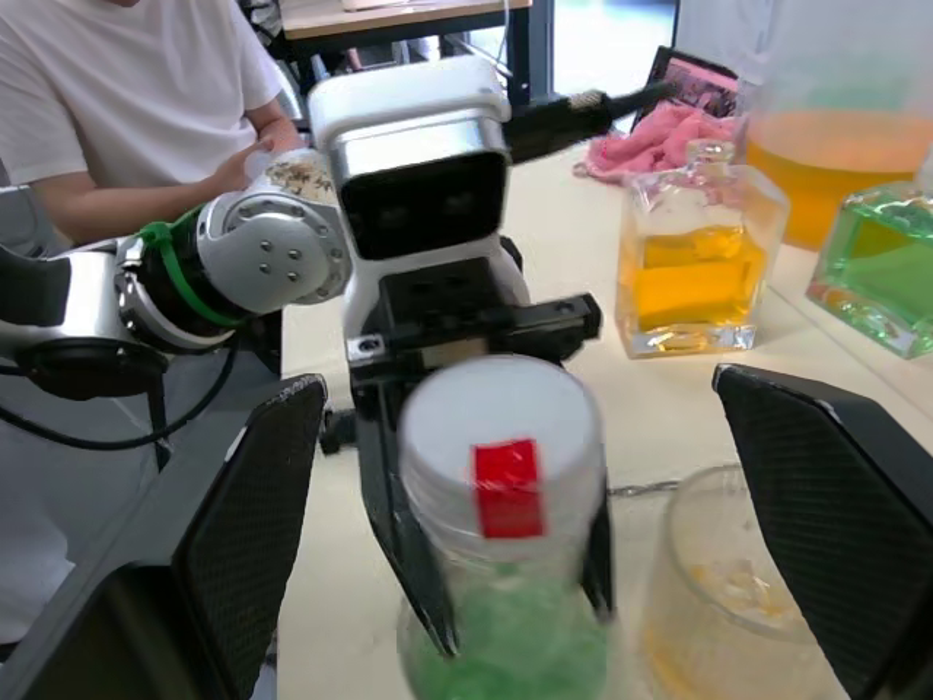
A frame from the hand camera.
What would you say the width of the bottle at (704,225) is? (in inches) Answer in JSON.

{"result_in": 3.9}

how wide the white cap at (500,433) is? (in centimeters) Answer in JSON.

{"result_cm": 3.5}

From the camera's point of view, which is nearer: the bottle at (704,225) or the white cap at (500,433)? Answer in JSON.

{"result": "white cap"}

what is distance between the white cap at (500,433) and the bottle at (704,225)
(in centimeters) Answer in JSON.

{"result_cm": 31.7}

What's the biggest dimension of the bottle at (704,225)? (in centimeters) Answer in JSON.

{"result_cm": 14.4}

